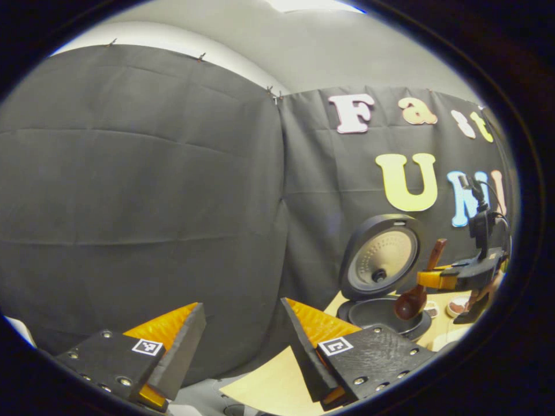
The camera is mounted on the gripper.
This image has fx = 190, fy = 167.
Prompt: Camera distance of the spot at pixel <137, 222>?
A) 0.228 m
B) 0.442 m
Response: B) 0.442 m

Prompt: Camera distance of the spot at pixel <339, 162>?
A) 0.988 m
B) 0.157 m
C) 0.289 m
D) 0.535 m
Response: A) 0.988 m

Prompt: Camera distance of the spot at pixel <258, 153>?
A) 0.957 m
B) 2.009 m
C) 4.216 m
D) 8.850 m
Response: A) 0.957 m

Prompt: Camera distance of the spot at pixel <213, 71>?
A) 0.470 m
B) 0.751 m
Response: B) 0.751 m

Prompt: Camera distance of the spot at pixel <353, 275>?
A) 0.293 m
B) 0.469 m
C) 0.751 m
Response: B) 0.469 m

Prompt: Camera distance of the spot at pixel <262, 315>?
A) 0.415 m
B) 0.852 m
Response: B) 0.852 m

